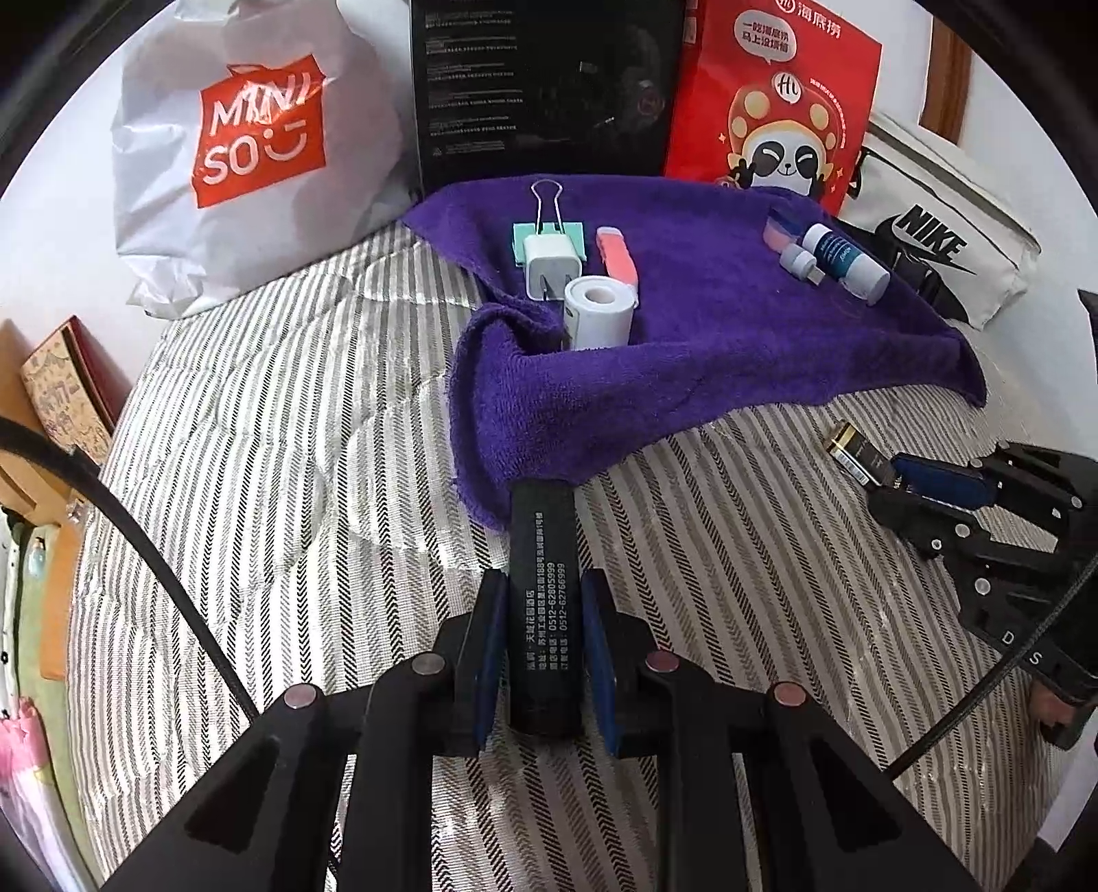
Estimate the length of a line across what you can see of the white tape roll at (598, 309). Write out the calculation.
Actual size ≈ 2.7 cm
Edges: (563, 313), (633, 313)
Apparent size = 633 − 563 = 70 px
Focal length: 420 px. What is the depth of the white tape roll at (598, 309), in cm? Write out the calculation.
Depth = focal length × actual size / apparent size = 420 × 2.7 / 70 = 16.2 cm
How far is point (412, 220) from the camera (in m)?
0.22
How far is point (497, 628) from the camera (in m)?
0.10
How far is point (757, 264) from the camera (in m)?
0.25
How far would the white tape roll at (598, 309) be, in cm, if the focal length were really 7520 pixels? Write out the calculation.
Depth = focal length × actual size / apparent size = 7520 × 2.7 / 70 = 290.1 cm
